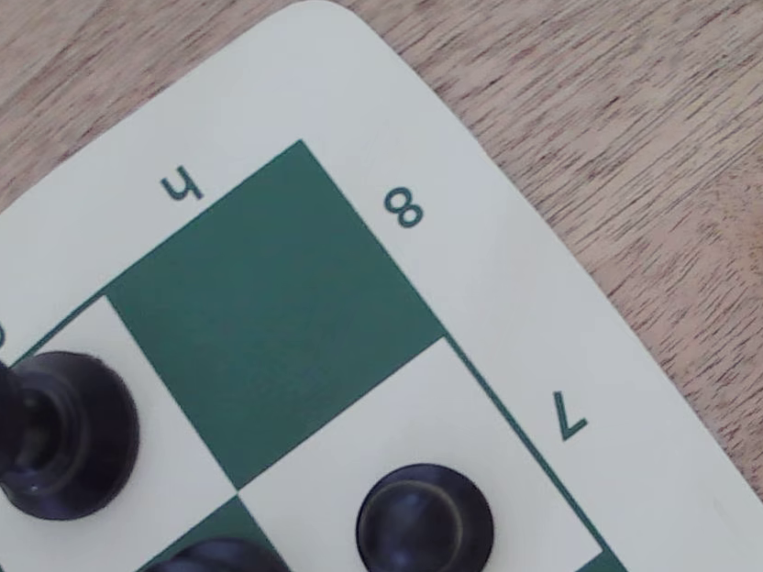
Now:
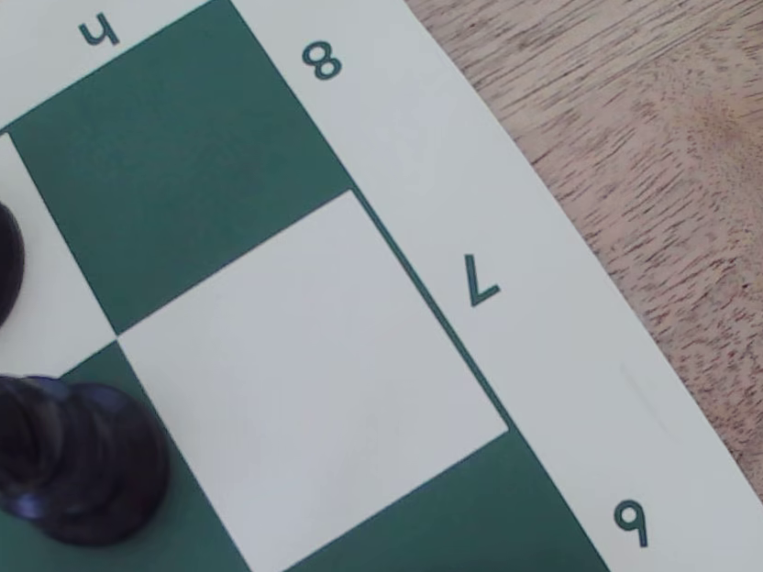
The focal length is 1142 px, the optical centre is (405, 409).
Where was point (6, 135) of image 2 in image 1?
[104, 297]
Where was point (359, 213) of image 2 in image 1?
[452, 359]
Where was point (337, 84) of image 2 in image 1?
[420, 231]
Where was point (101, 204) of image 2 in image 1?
[206, 363]
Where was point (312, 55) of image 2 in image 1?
[393, 202]
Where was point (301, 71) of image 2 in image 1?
[384, 219]
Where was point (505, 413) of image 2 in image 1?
[599, 537]
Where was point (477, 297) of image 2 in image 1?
[567, 431]
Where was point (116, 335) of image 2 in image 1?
[237, 490]
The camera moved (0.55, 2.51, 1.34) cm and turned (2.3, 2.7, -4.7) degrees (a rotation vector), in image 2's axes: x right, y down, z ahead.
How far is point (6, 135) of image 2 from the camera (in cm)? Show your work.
Match in image 1: (104, 297)
Lens distortion: too large to triangulate
Depth ≈ 15.0 cm
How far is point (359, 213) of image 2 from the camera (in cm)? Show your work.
Match in image 1: (452, 359)
Lens distortion: small
Without the rotation = (452, 359) rotated by (-2.3, -2.7, 4.7) degrees = (400, 407)
Parallax in y = 407 - 213 = 194 px
Pixels from centre = 407 - 409 = -2 px
Depth = (focal length * move down - pixels from centre * move ahead) / parallax = (1142 * 2.51 - (-2) * 1.34) / 194 = (2866.42 - (-2.68)) / 194 = 2869.1 / 194 = 14.8 cm
